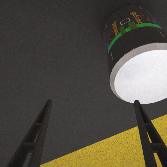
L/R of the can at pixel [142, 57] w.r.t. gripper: Right.
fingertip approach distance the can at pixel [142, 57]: 0.024 m.
